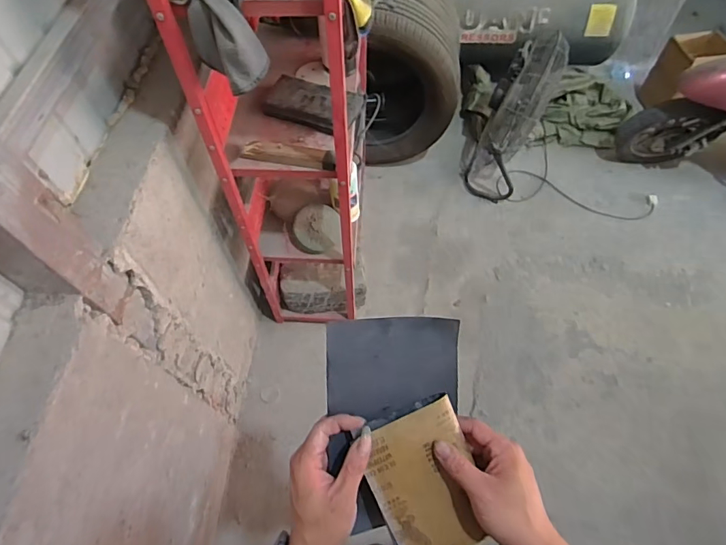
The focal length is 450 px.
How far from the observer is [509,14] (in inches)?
75.20

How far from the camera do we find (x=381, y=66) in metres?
1.724

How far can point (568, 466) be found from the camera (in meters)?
1.421

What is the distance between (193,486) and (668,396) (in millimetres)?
1479

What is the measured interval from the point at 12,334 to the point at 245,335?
2.703ft

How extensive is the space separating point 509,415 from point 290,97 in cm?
116.4

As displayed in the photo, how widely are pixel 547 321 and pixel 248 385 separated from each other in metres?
1.071

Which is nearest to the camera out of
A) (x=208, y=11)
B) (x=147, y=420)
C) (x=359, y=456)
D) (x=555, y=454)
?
(x=359, y=456)

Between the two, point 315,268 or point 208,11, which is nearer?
point 208,11

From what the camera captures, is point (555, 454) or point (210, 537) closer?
point (210, 537)

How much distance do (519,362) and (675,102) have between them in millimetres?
1164

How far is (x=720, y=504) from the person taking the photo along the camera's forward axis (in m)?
1.384

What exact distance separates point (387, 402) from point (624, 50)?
260.8cm

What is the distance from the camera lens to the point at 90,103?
87.4cm

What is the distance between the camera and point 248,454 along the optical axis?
1.385m

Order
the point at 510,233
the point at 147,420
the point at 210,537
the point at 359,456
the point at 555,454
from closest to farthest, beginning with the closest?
1. the point at 359,456
2. the point at 147,420
3. the point at 210,537
4. the point at 555,454
5. the point at 510,233

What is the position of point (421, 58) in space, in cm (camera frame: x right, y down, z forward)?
(20.0, -74.1, 159.5)

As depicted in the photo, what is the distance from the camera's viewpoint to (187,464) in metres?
1.080

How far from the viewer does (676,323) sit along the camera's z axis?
1.657 m

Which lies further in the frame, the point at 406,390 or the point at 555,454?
the point at 555,454

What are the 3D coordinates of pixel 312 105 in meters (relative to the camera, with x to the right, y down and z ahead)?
(-0.121, -0.391, 1.064)

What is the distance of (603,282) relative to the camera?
5.663 feet

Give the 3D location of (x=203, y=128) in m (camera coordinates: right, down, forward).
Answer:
(-0.313, -0.282, 0.875)
